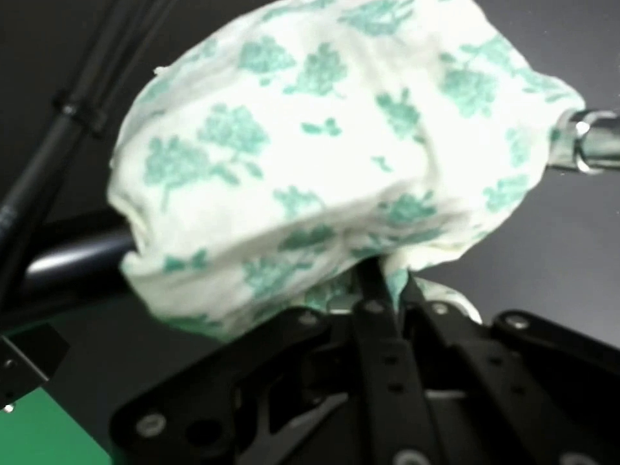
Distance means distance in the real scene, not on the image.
Find the distance between the point at <617, 330> and the point at <328, 330>. No need to be exact. -> 327 mm
whats closer to the camera the point at <320, 85> or the point at <68, 421> -> The point at <320, 85>
Where in the image do you see the towel, and how far from the camera (in millimeters)? Don't guess: give 'unknown' if it isn't shown. -> <326, 168>, 109 mm
